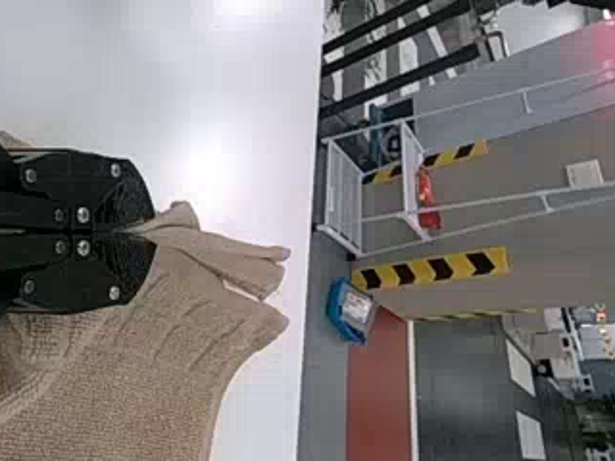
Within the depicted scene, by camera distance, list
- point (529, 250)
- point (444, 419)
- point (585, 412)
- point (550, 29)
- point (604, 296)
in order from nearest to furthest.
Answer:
point (529, 250)
point (604, 296)
point (444, 419)
point (550, 29)
point (585, 412)

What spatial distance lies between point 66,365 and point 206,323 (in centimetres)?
10.4

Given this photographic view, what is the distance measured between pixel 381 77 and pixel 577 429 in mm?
10909

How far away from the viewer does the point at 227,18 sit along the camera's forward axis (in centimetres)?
46.3

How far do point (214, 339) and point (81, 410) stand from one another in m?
0.104

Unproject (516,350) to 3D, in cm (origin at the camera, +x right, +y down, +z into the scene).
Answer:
(317.1, 183.1, 640.8)

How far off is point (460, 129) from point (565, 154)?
54.2 cm

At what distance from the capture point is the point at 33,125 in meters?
0.263

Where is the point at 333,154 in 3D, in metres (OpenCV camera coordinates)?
(0.138, -0.407, 2.243)

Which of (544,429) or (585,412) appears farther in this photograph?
(585,412)

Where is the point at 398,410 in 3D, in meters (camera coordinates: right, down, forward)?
(0.562, 1.109, 2.582)

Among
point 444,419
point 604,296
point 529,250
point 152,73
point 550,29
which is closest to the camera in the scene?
point 152,73

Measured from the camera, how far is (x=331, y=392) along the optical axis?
2.014 meters

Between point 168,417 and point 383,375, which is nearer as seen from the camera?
point 168,417

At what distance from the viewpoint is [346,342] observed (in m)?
2.219

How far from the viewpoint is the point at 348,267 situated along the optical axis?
7.768ft

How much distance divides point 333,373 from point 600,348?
11436 mm

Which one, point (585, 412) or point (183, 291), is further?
point (585, 412)

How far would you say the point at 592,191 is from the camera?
1812 millimetres

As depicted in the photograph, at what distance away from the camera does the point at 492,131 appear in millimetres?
2189

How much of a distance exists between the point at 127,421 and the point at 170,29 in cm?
33.4

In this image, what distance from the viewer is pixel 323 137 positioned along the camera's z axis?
2351mm

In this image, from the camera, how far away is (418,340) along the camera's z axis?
310.1 centimetres
